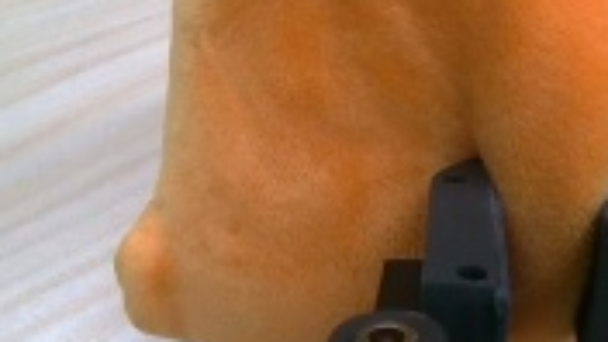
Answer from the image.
[request] What's the z-distance of the spot at <326, 181> from the camera? (Unit: inches)
[reply] The photo places the spot at <326, 181> at a depth of 4.1 in.
[request] is the spot at <271, 36> nearer to camera compared to the spot at <43, 70>
[reply] yes
[request] Is the spot at <198, 81> nearer the camera than the spot at <95, 247>, or is it the reverse?
[reply] Comparing the spot at <198, 81> with the spot at <95, 247>, the nearer to the camera is the spot at <198, 81>.
[request] In terms of depth, which comes first from the camera: the spot at <468, 316> or the spot at <271, 57>?
[reply] The spot at <468, 316> and the spot at <271, 57> differ in depth, and the closer of them is the spot at <468, 316>.
[request] Any idea how far the spot at <43, 70> is from the spot at <271, 57>? (Unit: inches)
[reply] In the real scene, the spot at <43, 70> and the spot at <271, 57> are separated by 5.2 in, point to point.
